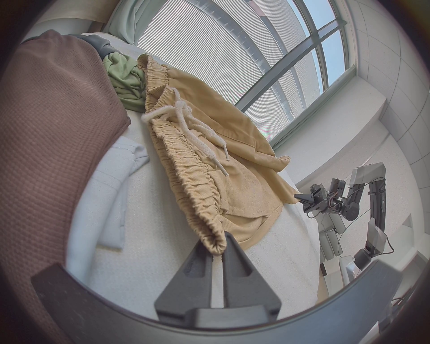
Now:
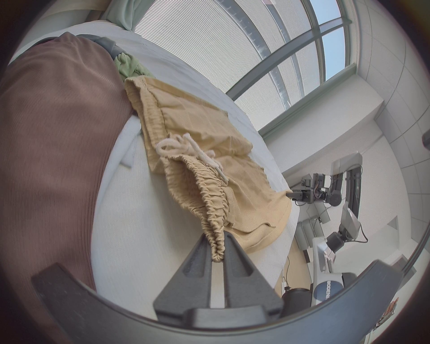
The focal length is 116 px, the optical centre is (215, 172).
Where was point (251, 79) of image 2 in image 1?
[254, 95]
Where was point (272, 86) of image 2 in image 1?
[274, 100]
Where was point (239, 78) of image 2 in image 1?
[242, 95]
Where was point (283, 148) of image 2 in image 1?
[291, 161]
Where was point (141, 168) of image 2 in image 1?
[140, 250]
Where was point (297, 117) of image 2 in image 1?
[302, 128]
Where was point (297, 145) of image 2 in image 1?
[305, 157]
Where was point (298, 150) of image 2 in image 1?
[307, 161]
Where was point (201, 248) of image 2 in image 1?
on the gripper
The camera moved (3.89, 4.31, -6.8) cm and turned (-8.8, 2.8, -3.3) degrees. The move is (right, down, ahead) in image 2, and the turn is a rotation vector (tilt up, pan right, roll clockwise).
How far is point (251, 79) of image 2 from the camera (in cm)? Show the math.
Same point in image 1: (254, 95)
Lens distortion: too large to triangulate
Depth by eye ≈ 114.4 cm
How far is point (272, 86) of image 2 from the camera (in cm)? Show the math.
Same point in image 1: (274, 100)
Lens distortion: too large to triangulate
Depth by eye ≈ 128.0 cm
